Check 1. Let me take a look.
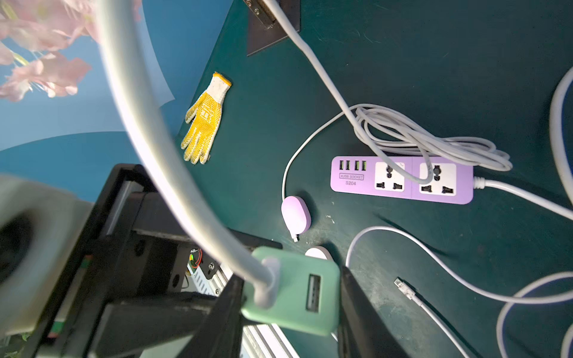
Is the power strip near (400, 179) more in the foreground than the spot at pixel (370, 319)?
no
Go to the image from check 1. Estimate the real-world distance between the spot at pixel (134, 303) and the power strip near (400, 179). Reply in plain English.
approx 267 mm
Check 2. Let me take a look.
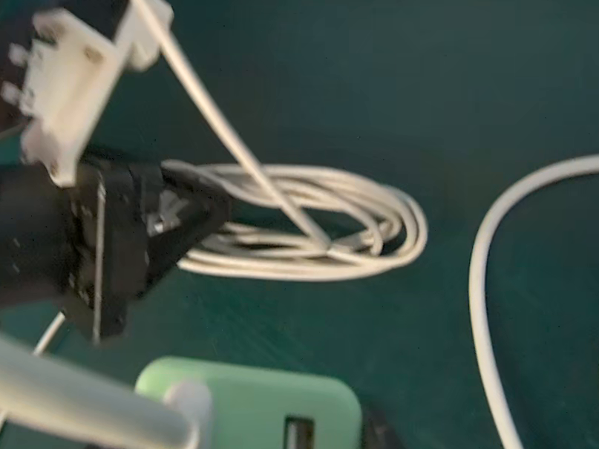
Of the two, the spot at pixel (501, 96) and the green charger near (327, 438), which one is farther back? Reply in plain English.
The spot at pixel (501, 96), it's more distant.
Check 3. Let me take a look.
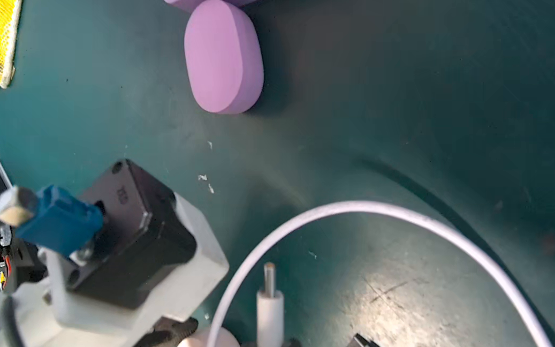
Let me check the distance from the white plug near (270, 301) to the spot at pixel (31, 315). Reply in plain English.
Just about 91 mm.
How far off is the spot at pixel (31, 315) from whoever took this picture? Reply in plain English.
Roughly 123 mm.
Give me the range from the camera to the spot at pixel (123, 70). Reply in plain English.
About 284 mm.
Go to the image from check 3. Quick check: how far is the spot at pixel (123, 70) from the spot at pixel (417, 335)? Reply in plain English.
They're about 264 mm apart.
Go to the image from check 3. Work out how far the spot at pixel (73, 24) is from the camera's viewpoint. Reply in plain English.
Roughly 329 mm from the viewpoint.
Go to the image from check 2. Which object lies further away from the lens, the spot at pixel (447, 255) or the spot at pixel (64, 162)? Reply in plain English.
The spot at pixel (447, 255) is the more distant one.
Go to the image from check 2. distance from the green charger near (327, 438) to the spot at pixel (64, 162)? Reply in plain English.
Roughly 153 mm in a straight line.
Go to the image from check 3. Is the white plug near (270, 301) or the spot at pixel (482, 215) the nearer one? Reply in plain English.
The white plug near (270, 301) is closer to the camera.
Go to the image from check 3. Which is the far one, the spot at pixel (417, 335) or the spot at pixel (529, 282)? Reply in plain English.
Looks like the spot at pixel (417, 335).
